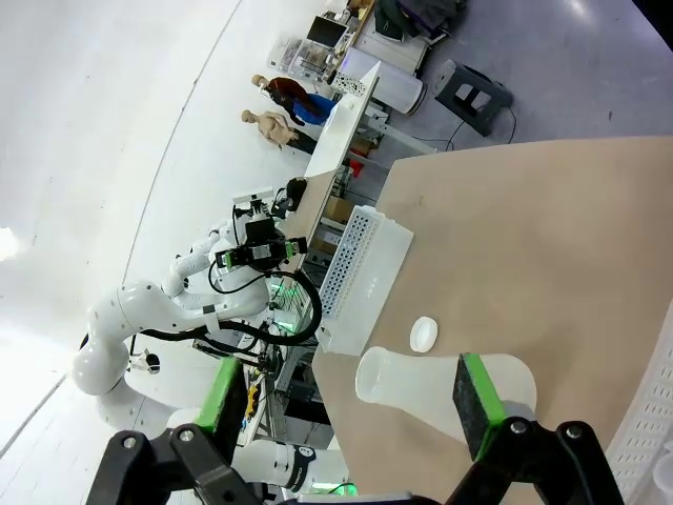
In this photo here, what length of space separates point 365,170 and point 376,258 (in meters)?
3.509

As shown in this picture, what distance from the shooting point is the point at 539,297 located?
0.366 metres

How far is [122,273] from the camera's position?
4126 millimetres

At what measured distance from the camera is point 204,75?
392.8cm

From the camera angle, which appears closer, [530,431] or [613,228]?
[530,431]

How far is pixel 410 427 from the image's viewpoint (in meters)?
0.491

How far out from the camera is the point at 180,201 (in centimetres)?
418.2

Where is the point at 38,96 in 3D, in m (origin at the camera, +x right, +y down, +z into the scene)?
(-3.622, -1.972, 3.249)

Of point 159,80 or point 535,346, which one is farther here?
point 159,80

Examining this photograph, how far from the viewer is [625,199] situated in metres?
0.291

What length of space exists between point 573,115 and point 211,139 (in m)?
3.816

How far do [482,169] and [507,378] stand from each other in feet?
1.157

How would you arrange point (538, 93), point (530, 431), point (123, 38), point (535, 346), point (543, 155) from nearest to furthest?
1. point (530, 431)
2. point (535, 346)
3. point (543, 155)
4. point (538, 93)
5. point (123, 38)

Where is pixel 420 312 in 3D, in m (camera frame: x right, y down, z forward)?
(0.128, 0.084, 0.588)

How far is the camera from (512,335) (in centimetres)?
38.6

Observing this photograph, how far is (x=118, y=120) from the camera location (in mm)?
3716

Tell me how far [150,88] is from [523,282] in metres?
4.595

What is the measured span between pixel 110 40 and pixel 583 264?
5022 mm

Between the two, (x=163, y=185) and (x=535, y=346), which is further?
(x=163, y=185)

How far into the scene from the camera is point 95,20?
10.731 feet

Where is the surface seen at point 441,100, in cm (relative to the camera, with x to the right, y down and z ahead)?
(58.3, -90.6, 198.7)

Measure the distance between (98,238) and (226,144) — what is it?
192.7 cm

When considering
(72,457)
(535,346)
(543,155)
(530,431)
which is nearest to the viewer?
(530,431)
